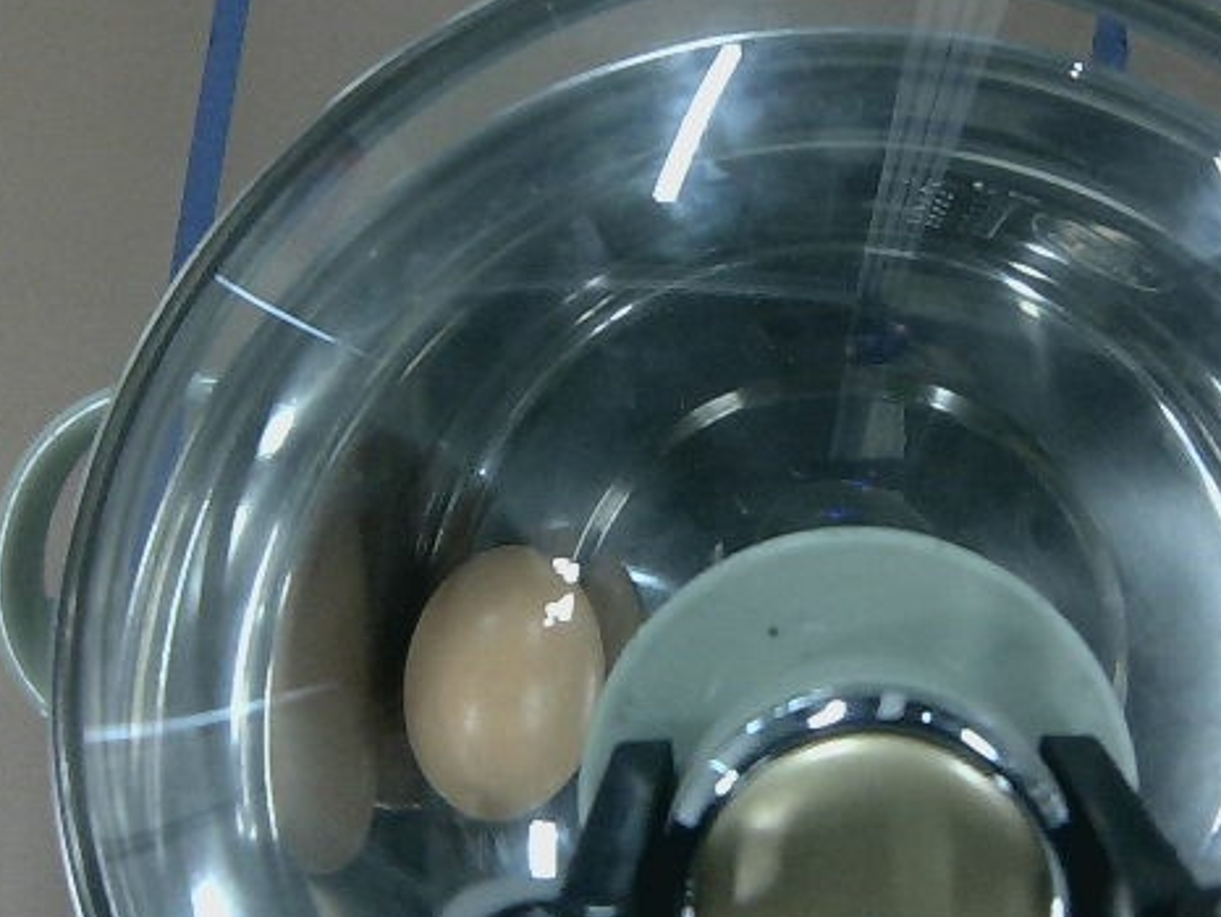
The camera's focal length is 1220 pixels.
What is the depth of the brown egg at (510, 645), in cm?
25.1
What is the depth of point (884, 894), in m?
0.13
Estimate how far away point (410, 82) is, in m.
0.19
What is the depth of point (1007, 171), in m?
0.23
